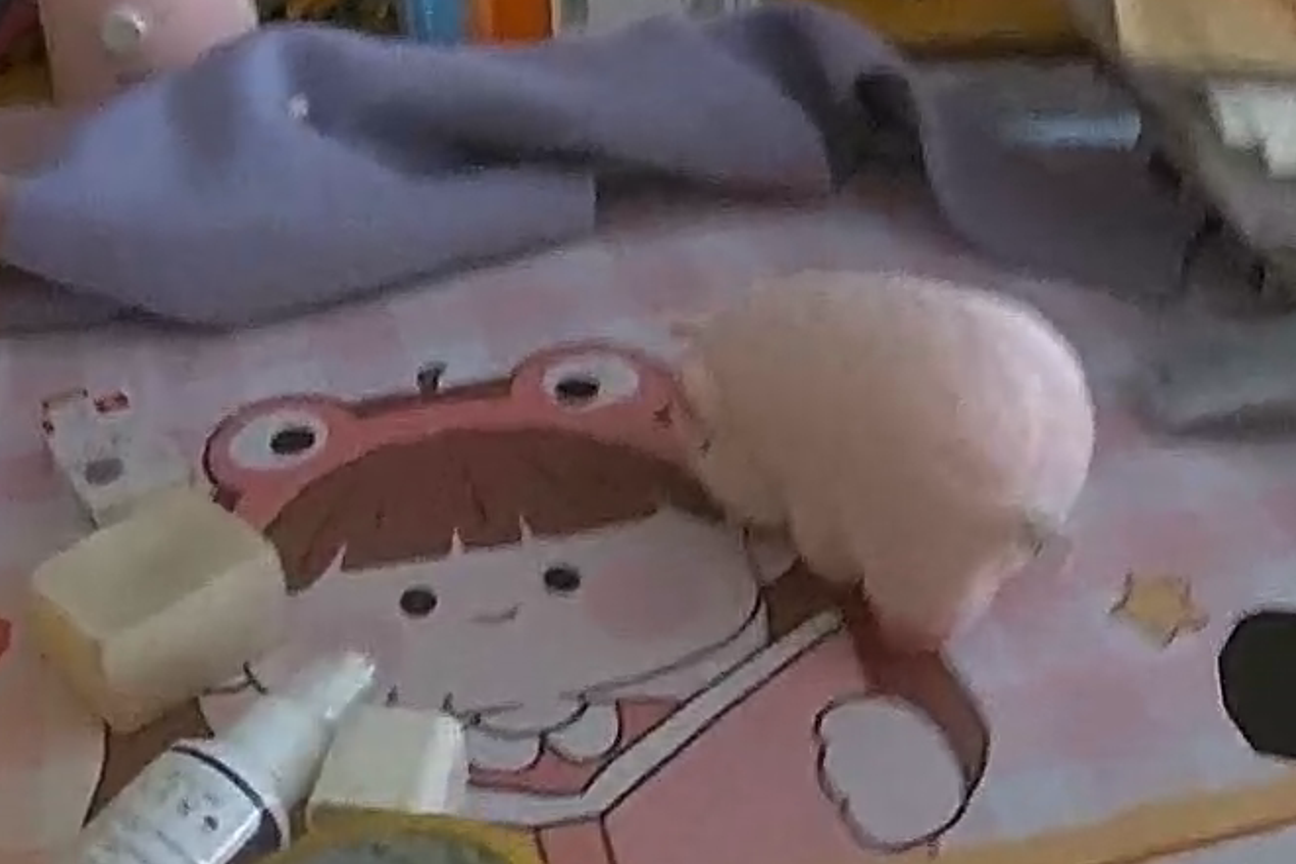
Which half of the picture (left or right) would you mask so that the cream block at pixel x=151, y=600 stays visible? right
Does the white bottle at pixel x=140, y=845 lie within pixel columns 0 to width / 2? yes
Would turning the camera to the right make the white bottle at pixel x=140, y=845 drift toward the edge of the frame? yes
